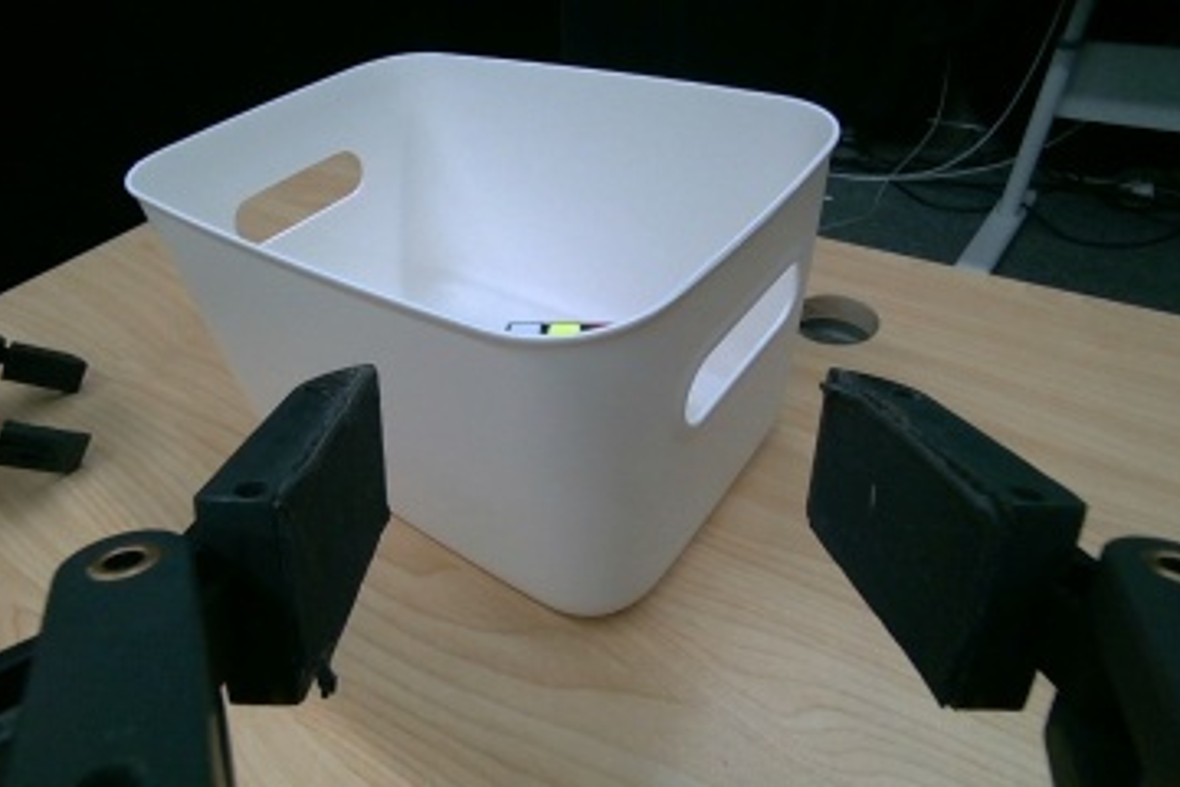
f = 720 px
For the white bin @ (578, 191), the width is 25.3cm.
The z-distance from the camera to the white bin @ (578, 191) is 37.2cm.
